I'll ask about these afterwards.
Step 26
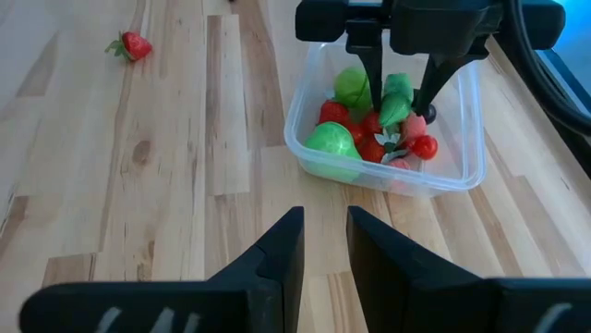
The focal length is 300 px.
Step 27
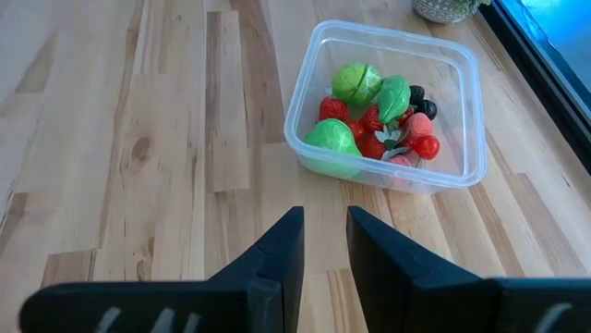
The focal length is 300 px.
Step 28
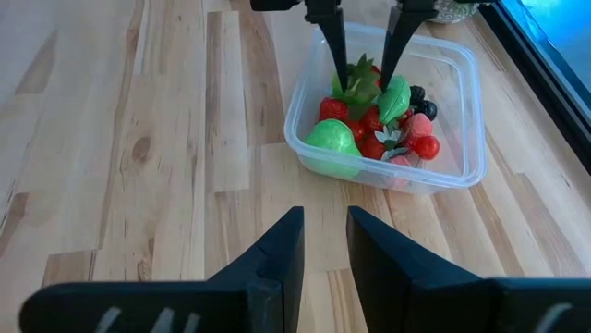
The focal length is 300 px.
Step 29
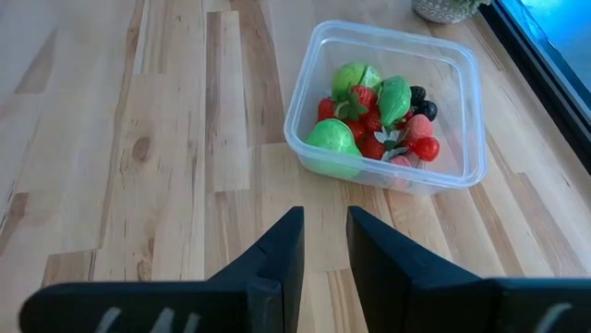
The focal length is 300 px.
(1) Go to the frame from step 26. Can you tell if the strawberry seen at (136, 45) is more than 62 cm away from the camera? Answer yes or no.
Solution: No
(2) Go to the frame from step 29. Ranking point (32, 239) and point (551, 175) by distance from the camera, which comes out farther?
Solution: point (551, 175)
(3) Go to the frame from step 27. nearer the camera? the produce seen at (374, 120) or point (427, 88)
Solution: produce seen at (374, 120)
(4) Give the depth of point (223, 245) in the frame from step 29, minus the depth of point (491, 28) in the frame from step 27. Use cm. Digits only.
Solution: -18.1
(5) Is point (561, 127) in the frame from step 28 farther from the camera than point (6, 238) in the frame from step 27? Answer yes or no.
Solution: Yes
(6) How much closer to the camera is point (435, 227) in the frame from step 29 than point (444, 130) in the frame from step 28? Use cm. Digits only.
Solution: 5.3
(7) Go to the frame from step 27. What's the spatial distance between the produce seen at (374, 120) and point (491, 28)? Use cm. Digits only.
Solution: 30.5
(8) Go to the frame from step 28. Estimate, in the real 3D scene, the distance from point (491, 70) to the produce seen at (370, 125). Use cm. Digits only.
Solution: 21.9
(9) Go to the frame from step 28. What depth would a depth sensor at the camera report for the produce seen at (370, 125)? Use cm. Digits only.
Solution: 29.8
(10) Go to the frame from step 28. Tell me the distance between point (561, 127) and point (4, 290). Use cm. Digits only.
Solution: 57.6
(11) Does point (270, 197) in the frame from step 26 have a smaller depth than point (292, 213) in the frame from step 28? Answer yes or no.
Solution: No
